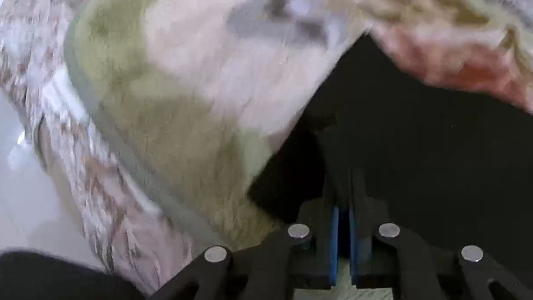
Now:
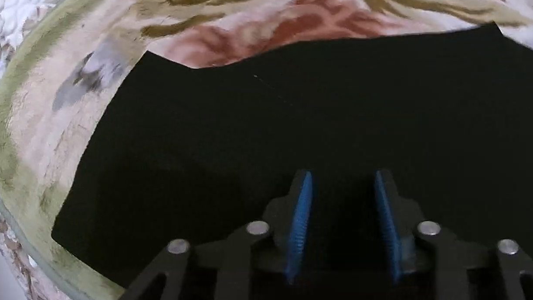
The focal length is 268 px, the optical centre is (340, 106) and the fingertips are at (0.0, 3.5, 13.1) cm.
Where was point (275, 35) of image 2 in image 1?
[460, 73]
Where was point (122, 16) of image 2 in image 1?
out of view
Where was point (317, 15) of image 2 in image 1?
[491, 70]
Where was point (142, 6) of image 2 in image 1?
out of view
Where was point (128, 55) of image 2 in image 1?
[351, 27]
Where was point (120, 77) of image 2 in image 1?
[341, 46]
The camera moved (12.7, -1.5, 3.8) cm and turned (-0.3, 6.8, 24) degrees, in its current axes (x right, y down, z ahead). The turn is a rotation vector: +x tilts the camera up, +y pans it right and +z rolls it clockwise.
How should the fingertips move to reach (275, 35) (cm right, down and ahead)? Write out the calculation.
Match in image 1: (460, 73)
Lens distortion: too large to triangulate
Depth by eye ≈ 22.0 cm
Right of the camera ≈ -5.6 cm
Down from the camera ≈ -6.1 cm
From the fingertips = (right, down, depth) - fingertips = (-5.6, -6.1, 22.0) - (0.0, 3.5, 13.1) = (-5.6, -9.6, 8.9) cm
Is that point where the fingertips would close? no
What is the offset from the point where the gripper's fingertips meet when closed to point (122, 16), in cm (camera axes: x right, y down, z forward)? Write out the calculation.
Match in image 1: out of view, so can't triangulate
Depth by eye ≈ 18.6 cm
Right of the camera ≈ -21.3 cm
Down from the camera ≈ -8.8 cm
From the fingertips = (right, down, depth) - fingertips = (-21.3, -8.8, 18.6) - (0.0, 3.5, 13.1) = (-21.3, -12.3, 5.5) cm
Is that point where the fingertips would close? no
